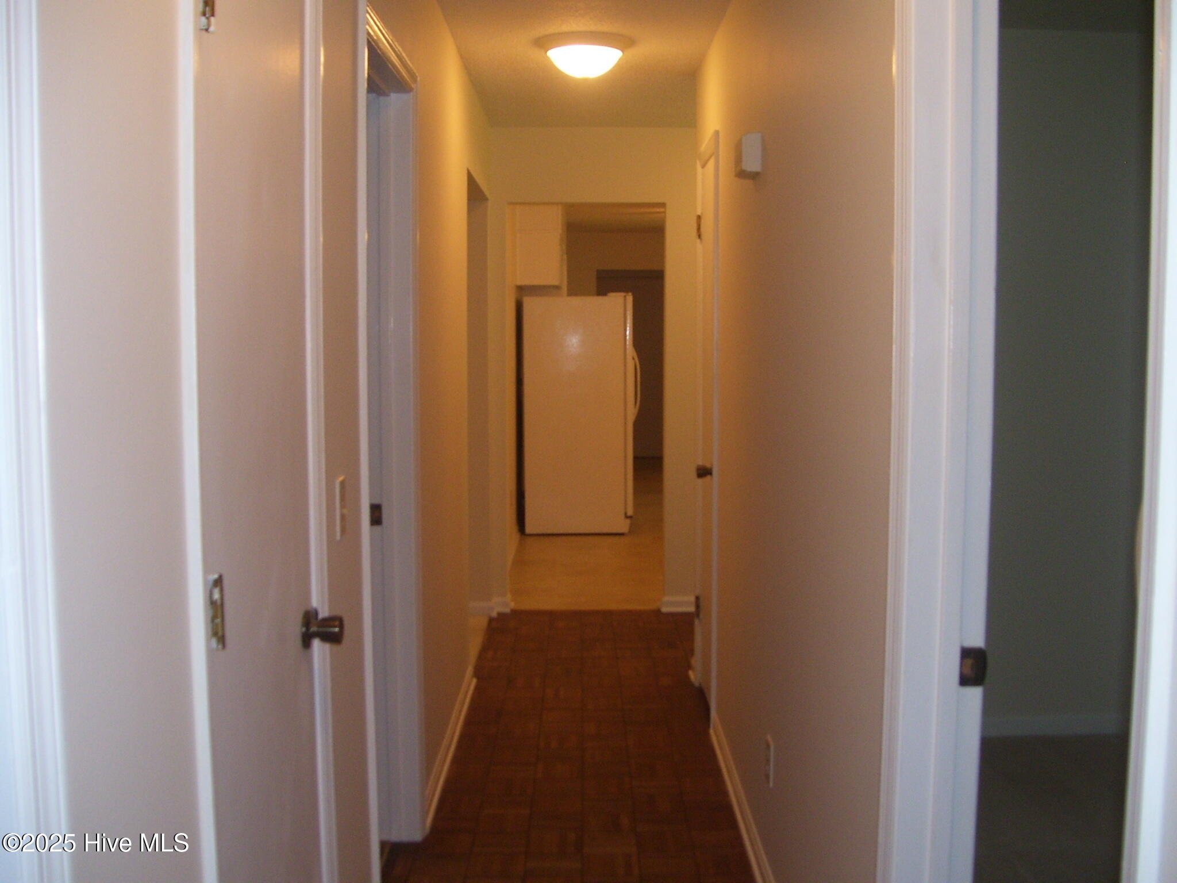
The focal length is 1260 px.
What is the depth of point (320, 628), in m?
2.037
